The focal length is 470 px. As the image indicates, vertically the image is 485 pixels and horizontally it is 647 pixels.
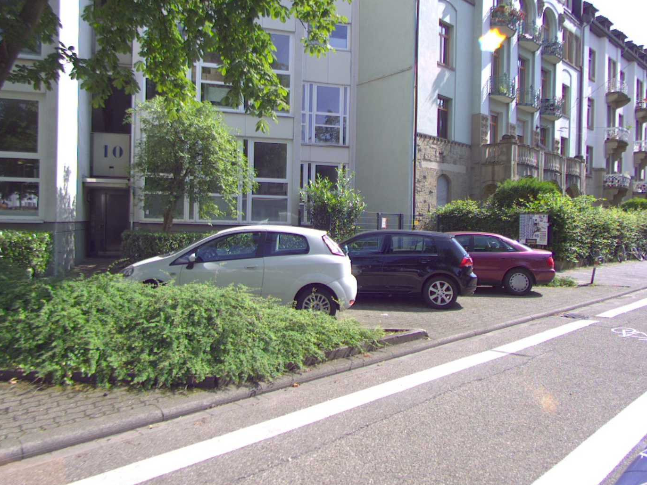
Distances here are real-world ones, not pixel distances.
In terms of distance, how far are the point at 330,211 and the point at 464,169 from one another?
1109cm

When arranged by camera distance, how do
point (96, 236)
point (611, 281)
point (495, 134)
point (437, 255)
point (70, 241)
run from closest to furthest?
point (437, 255)
point (70, 241)
point (611, 281)
point (96, 236)
point (495, 134)

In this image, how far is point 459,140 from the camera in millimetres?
23325

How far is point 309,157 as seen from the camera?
874 inches

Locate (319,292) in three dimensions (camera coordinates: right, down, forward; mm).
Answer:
(-84, 724, 7050)

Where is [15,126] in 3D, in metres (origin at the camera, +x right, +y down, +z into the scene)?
(-10.11, -3.66, 14.36)

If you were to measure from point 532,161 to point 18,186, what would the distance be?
22515mm

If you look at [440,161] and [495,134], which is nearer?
[440,161]

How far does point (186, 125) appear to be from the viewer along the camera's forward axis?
13.2m

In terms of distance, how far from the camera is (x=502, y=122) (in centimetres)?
2598

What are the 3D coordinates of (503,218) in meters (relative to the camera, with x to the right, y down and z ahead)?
(6.75, -0.87, 18.40)

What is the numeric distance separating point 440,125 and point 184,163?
15039 mm

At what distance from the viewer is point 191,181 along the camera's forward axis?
44.0 feet

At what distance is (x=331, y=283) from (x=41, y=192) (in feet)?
25.9

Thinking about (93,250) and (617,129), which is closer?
(93,250)

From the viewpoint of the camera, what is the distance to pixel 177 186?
12257 millimetres

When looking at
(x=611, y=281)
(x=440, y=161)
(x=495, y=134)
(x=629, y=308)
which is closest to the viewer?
(x=629, y=308)

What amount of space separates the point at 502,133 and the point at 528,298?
692 inches

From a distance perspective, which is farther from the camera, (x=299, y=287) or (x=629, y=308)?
(x=629, y=308)

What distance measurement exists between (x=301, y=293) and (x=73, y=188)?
8.70m

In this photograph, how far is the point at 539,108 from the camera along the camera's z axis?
27851mm

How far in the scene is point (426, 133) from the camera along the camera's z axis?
2143cm

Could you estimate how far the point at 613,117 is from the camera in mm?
38775
